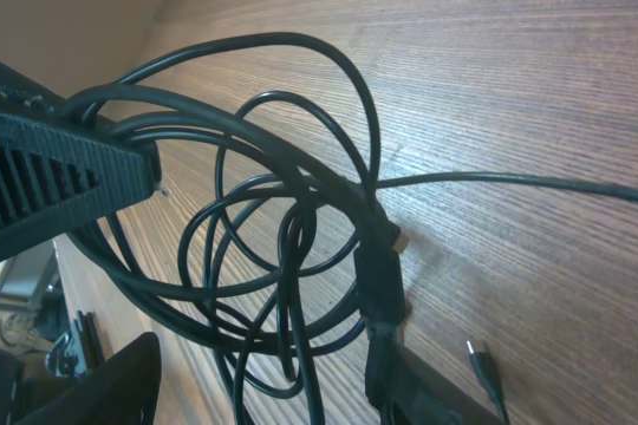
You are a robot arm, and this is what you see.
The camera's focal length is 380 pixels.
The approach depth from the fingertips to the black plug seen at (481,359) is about 67 millimetres.
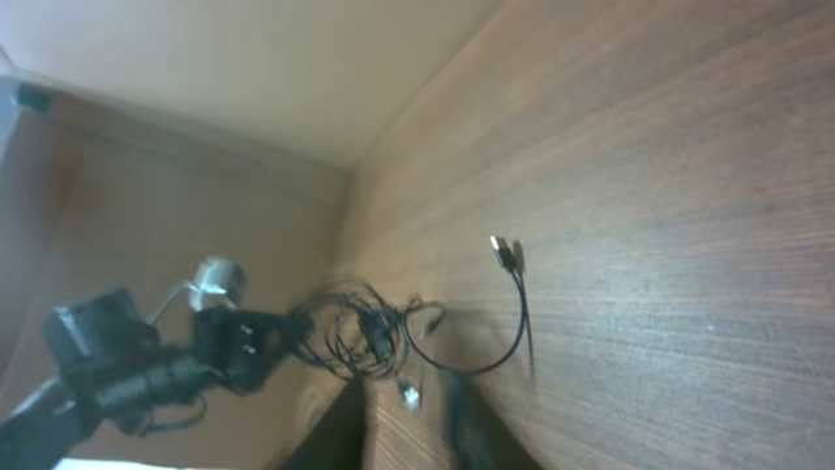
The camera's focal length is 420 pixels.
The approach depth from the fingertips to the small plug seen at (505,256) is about 273 millimetres.
